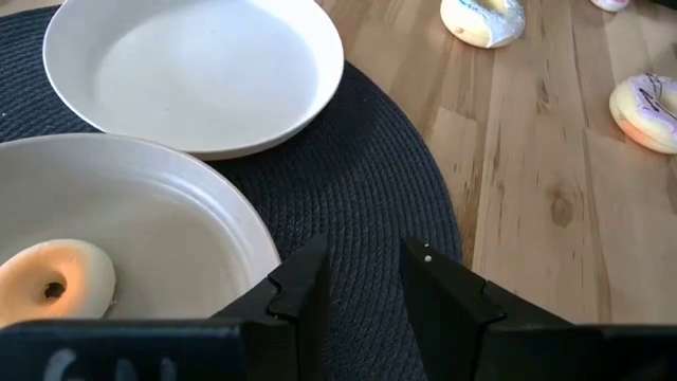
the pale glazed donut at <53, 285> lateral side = left
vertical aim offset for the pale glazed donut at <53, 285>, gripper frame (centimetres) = down: 3.6
